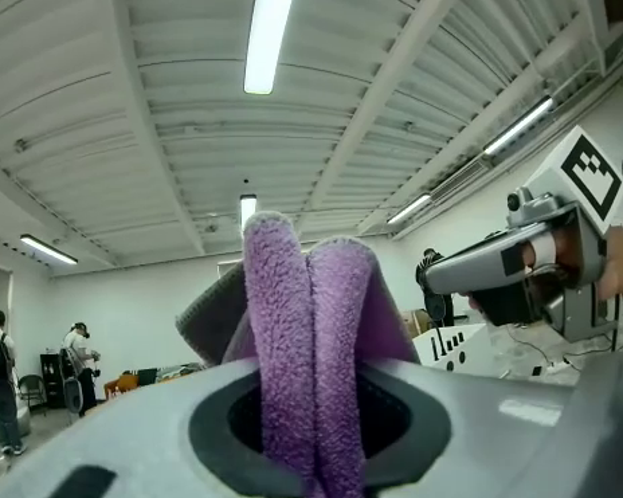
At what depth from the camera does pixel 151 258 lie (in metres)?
3.458

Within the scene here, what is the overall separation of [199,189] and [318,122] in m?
1.661

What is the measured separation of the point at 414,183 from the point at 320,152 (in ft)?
6.748

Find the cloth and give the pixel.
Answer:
(309, 341)

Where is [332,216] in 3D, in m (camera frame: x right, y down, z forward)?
(0.439, -0.679, 4.211)

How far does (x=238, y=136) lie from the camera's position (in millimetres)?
1771

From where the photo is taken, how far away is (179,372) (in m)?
2.793

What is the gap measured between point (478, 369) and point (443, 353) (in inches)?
23.04

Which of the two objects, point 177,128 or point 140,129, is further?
point 177,128

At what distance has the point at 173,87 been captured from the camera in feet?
3.641

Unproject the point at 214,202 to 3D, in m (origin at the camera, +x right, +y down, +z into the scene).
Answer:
(-1.377, -0.672, 2.667)

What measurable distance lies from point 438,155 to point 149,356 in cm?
616.9

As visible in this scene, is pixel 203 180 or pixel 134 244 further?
pixel 134 244

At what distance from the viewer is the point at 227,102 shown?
1405mm

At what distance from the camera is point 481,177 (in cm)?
303.2

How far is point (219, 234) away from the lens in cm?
363.2

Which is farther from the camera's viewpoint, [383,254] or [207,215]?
[383,254]

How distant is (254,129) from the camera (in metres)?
1.756
